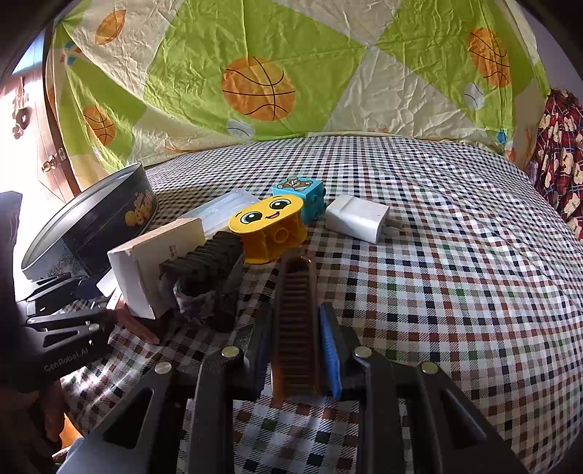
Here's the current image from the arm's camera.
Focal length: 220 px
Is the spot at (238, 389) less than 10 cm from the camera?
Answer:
yes
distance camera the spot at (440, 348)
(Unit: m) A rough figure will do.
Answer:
It's about 0.10 m away.
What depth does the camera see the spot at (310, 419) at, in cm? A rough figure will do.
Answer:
9 cm.
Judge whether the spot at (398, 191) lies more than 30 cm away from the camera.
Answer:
no
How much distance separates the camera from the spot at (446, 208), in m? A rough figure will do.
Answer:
I'd say 0.20 m.
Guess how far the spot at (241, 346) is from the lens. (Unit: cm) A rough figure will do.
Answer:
Depth: 8 cm.
